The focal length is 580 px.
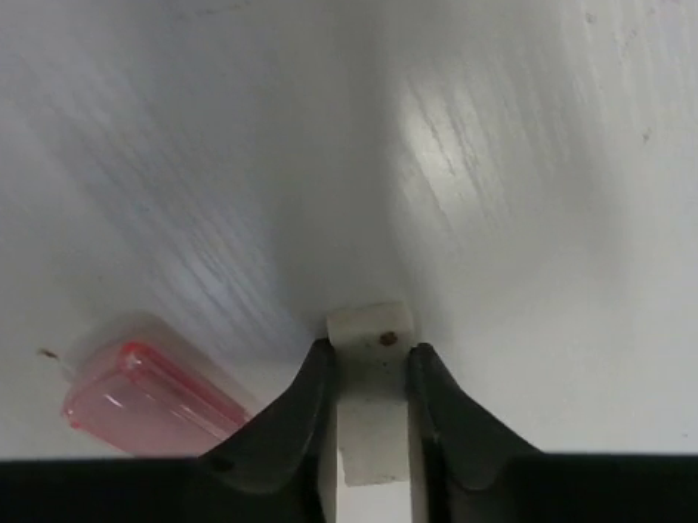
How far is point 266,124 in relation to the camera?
0.384ft

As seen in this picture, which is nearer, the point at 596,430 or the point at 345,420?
the point at 345,420

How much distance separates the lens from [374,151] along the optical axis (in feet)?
0.398

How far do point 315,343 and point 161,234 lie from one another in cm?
4.4

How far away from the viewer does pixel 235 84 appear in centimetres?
11.3

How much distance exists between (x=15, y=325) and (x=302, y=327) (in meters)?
0.066

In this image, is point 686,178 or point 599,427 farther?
point 599,427

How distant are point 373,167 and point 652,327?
0.088m

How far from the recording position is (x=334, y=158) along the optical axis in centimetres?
12.2

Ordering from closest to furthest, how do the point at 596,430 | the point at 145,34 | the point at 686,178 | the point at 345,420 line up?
the point at 145,34
the point at 686,178
the point at 345,420
the point at 596,430

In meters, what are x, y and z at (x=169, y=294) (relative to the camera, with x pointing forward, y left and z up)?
(0.136, 0.041, -0.008)

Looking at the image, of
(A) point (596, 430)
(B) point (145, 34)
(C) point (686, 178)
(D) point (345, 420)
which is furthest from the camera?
(A) point (596, 430)

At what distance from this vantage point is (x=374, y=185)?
0.411 feet

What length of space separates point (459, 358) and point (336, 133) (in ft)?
0.225

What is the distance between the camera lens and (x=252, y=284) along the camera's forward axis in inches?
5.36

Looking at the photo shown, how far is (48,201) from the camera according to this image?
123 mm

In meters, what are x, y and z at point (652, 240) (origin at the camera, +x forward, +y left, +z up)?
(0.136, -0.073, 0.005)

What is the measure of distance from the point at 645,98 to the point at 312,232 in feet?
0.250

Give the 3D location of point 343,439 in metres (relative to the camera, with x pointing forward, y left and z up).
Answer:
(0.152, 0.001, -0.047)

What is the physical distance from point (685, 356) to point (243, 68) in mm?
137

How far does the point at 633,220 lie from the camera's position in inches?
5.24

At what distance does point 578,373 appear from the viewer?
15.6 centimetres
